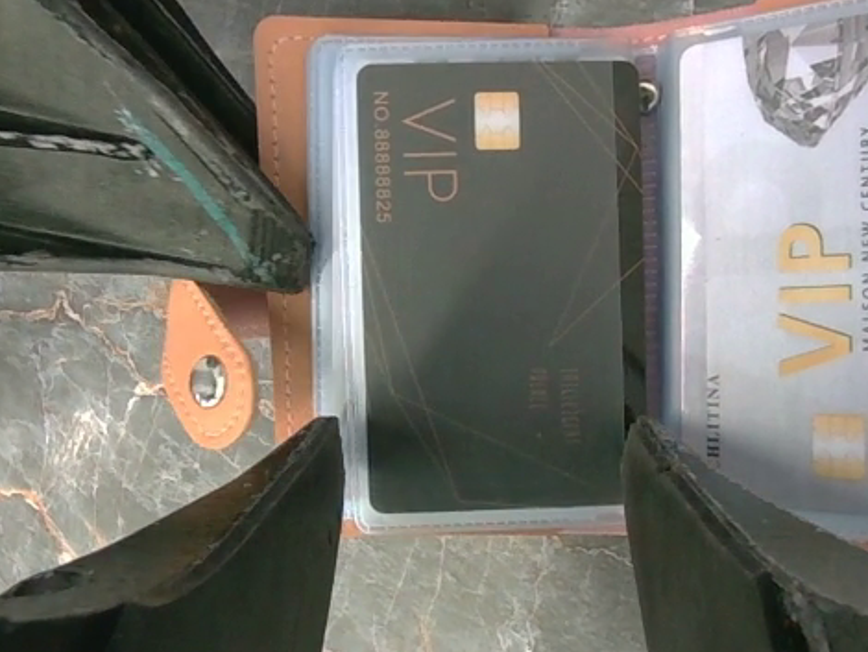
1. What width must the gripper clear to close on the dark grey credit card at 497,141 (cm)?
5.2 cm
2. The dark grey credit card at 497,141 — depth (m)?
0.150 m
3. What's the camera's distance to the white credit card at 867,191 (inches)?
5.4 in
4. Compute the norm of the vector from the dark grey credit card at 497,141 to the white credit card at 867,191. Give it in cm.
6.6 cm
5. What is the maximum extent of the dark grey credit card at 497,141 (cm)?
8.3 cm
